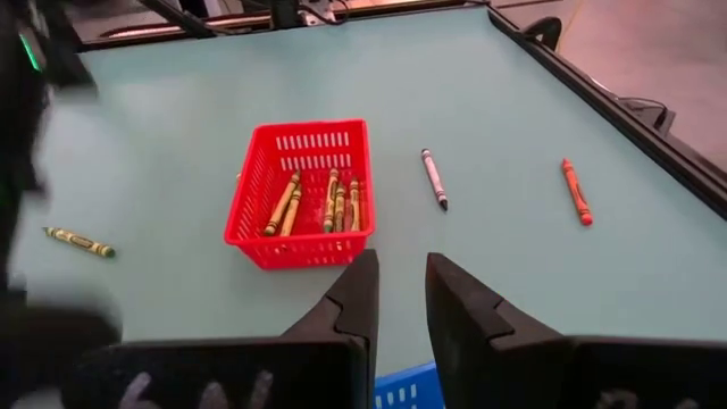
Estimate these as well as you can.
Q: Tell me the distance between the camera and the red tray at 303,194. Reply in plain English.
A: 0.382 m or so.
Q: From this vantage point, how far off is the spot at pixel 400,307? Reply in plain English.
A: Estimated at 0.291 m.
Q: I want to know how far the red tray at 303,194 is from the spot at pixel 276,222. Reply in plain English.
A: About 0.050 m, straight-line.
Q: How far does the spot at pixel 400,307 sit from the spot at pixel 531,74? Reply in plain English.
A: It's about 0.428 m.
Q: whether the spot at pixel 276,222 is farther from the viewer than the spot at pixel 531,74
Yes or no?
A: No.
